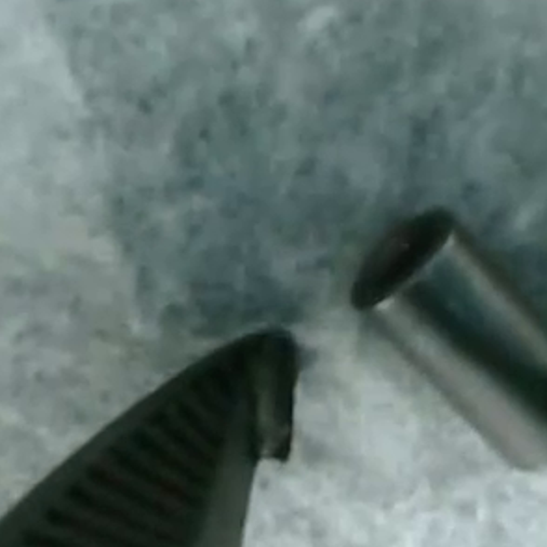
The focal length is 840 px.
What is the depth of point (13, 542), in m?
0.080
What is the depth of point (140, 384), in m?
0.115
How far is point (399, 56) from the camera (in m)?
0.114
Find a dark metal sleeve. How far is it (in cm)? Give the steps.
Position in the image: (479, 365)
Endpoints: (435, 386), (522, 299)
Size in pixels = sqrt((522 - 435)^2 + (386 - 299)^2) = 123 px
Real size ≈ 1.7 cm
Distance from the camera = focal length * real size / size in pixels = 840 * 1.7 / 123 = 11.6 cm
